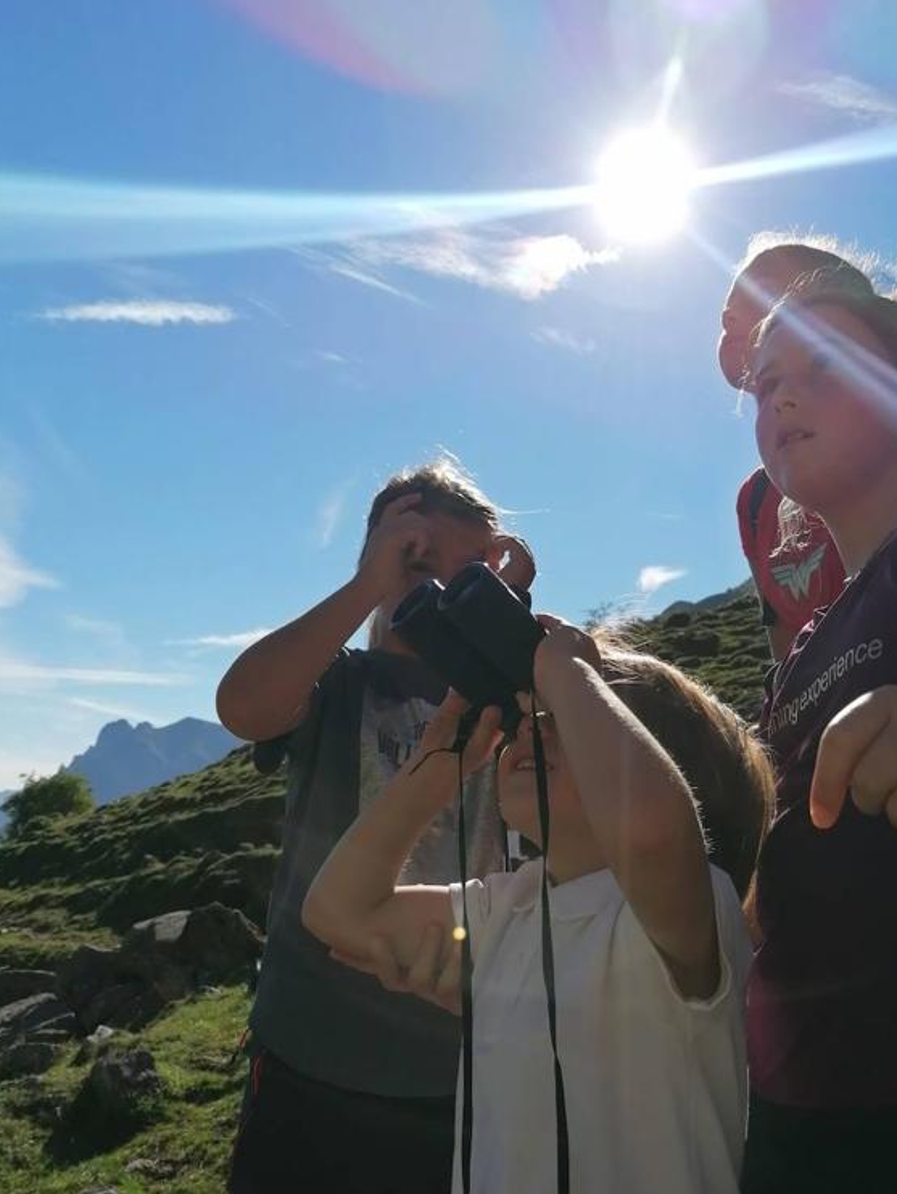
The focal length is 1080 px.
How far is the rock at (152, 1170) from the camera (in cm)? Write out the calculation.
Edge pixels: (125, 1166), (180, 1166)
Actual size ~ 37.5 cm
Size in pixels = 180 - 125 = 55 px
Depth = focal length * actual size / size in pixels = 1080 * 37.5 / 55 = 736.4 cm
